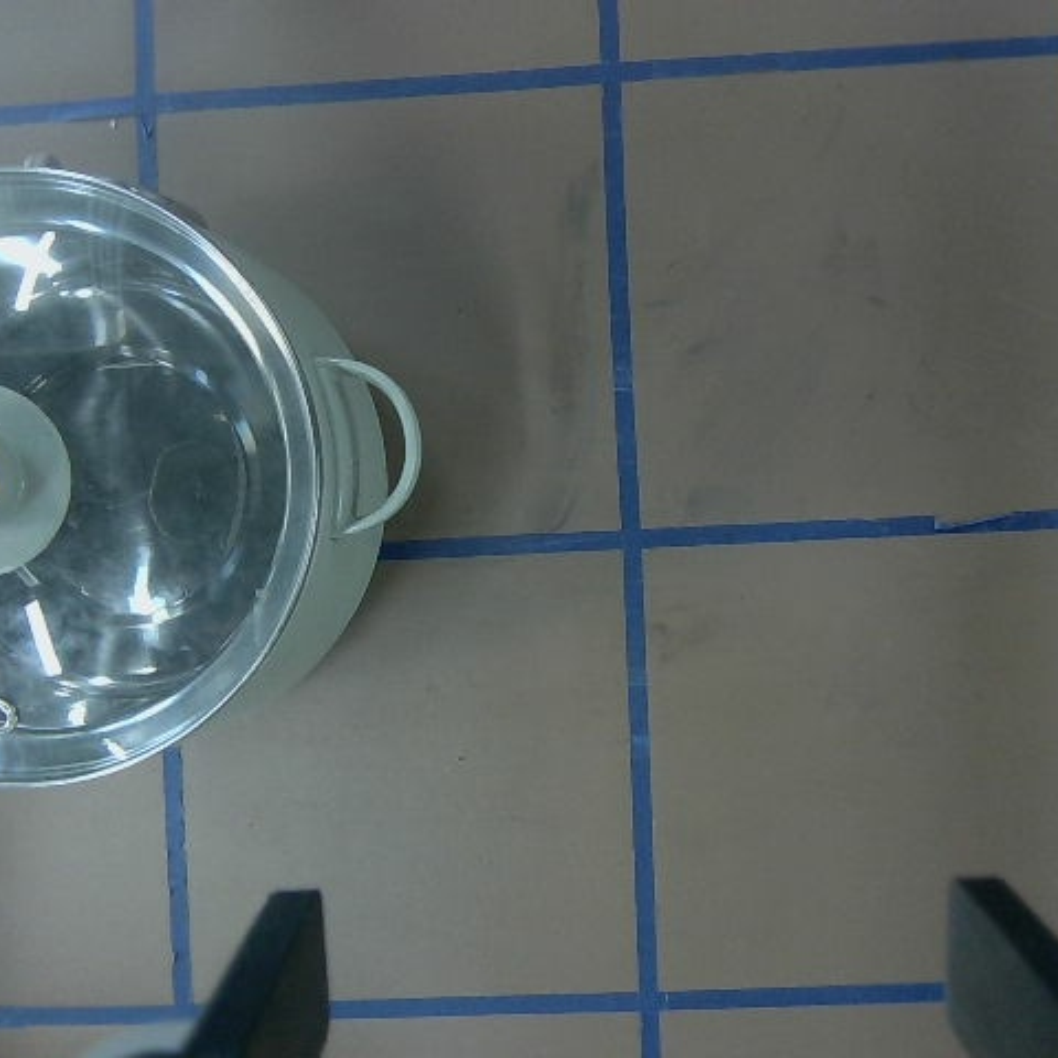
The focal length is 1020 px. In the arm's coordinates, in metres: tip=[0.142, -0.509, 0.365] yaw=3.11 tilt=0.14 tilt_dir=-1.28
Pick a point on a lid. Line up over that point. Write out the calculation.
Lid: pixel (128, 510)
Going straight down, the gripper lands at: (610, 671)
Error right in the image ≈ -0.206 m
Error up in the image ≈ 0.081 m
Image right, in the arm's axes = (cos(yaw), sin(yaw)) = (cos(3.11), sin(3.11)) = (-1.000, 0.032)
Image up, in the arm's axes = (-sin(yaw), cos(yaw)) = (-0.032, -1.000)
Move = error right × image right + error up × image up = -0.206 × (-1.000, 0.032) + 0.081 × (-0.032, -1.000) = (0.203, -0.088) m
New position = tip + move = (0.142, -0.509) + (0.203, -0.088) = (0.345, -0.597) m
Length of the move = √(0.203² + (-0.088)²) = 0.221 m
Lined up already (within 0.02 m)? 0.221 ≥ 0.02, so no
